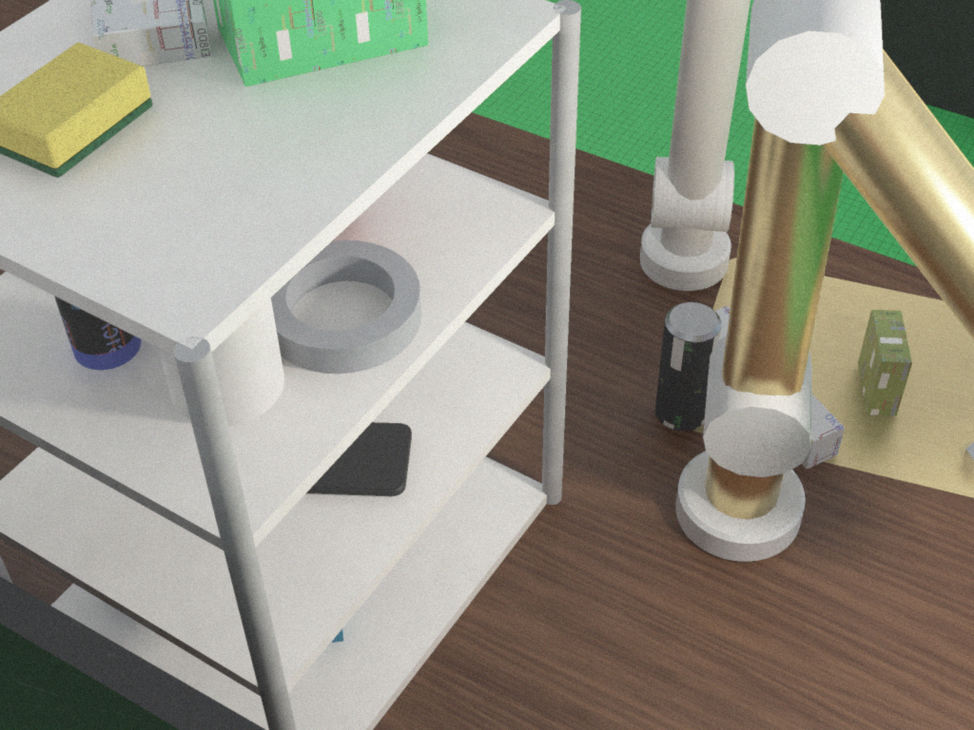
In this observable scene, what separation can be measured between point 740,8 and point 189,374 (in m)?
0.720

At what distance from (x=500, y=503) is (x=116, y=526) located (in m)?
0.378

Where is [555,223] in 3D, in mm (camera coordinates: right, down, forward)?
(53, -109, 1067)

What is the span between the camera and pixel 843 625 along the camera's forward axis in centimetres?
121.8

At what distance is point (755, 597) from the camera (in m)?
1.240

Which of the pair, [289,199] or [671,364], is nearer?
[289,199]

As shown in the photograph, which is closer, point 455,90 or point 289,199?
point 289,199

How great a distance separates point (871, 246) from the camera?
2.513 meters

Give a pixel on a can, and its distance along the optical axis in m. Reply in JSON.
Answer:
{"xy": [686, 365], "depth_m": 1.305}

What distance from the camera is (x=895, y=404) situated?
1.375 metres

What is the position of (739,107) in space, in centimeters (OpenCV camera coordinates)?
(51.5, -52.4, 281.5)

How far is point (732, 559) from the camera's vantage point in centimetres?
126.2

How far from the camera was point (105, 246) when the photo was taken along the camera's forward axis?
774 mm

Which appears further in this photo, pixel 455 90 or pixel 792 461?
pixel 792 461

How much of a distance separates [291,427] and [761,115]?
1.236ft

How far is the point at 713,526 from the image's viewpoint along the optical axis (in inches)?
49.30

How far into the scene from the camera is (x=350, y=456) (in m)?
1.107

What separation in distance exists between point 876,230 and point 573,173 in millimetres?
1647
